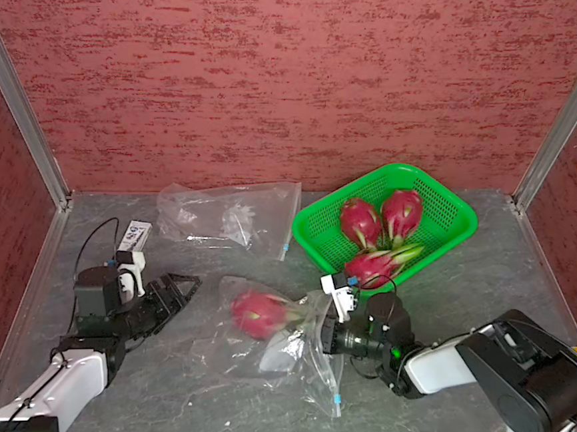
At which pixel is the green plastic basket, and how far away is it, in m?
(448, 219), 1.127 m
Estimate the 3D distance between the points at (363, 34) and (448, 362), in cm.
63.3
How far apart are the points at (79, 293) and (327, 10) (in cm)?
66.1
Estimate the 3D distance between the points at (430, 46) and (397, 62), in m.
0.066
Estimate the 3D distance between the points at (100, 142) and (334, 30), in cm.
59.6
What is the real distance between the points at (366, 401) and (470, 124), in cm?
65.6
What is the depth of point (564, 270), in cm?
111.0
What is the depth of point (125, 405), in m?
0.892
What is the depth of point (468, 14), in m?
0.904
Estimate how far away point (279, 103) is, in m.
1.046
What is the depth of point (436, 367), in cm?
66.6
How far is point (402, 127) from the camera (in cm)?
110.1
